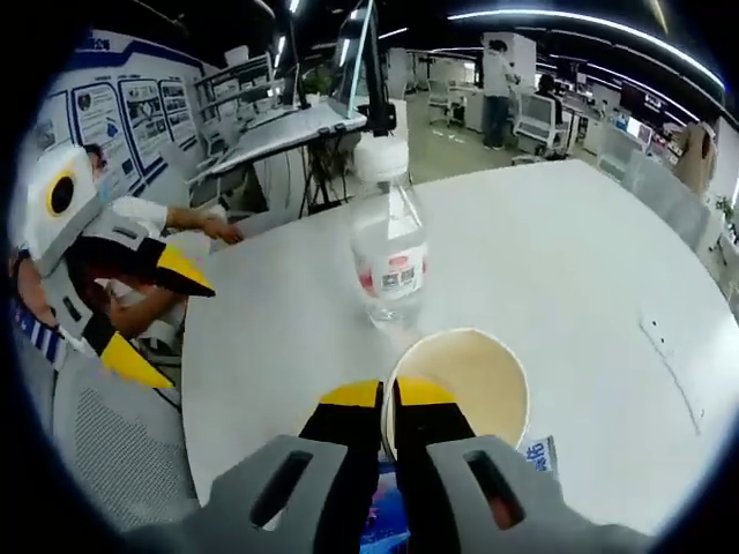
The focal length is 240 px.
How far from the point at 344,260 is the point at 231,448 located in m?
0.268

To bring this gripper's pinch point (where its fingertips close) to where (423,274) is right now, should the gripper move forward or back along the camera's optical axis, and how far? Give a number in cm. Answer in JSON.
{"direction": "forward", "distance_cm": 6.1}

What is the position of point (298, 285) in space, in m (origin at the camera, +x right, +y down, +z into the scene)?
(-0.103, 0.020, 0.296)

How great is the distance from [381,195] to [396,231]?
0.025m

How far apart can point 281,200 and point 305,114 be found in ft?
4.302

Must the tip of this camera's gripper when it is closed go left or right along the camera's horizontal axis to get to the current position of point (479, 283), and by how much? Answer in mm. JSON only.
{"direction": "right", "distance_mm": 108}

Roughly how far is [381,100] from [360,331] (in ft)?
1.458

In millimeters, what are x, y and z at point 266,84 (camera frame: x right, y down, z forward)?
(-2111, -3432, 3159)

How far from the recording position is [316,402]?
0.193 m

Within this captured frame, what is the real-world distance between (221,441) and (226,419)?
0.026 m

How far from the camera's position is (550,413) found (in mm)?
156

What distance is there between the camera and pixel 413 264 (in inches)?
6.72

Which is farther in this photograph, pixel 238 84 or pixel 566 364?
pixel 238 84

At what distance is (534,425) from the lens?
0.153m

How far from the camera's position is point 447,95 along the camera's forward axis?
3479mm

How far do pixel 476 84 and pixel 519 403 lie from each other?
537.1 cm

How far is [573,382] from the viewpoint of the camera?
17.0cm

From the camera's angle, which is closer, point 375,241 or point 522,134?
point 375,241

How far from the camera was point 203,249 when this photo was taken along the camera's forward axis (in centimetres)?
61.2

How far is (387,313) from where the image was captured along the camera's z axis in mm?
209

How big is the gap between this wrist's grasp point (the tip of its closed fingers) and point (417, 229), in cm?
9.1

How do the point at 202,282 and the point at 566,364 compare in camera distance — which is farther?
the point at 566,364

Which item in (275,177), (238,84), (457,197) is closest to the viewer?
(457,197)

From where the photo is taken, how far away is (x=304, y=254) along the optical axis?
0.337 metres

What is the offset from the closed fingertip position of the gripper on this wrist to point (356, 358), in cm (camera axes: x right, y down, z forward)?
(-3.4, 3.0, 9.6)

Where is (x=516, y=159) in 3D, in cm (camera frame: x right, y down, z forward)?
(169.0, -136.9, 245.8)

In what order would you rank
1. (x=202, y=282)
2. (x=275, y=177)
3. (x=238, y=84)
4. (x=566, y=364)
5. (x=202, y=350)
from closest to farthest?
(x=202, y=282)
(x=566, y=364)
(x=202, y=350)
(x=275, y=177)
(x=238, y=84)
